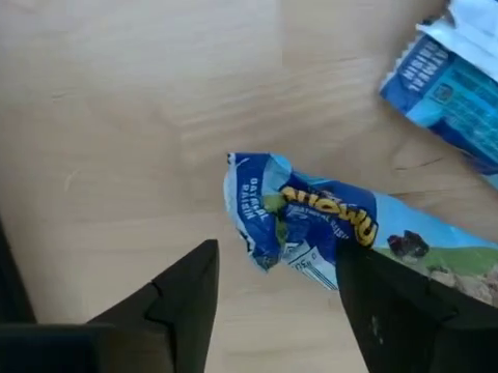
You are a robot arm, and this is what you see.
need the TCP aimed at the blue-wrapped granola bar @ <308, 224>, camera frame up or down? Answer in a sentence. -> Move the hand up.
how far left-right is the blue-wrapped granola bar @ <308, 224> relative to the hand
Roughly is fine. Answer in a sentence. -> It comes to 1cm to the right.
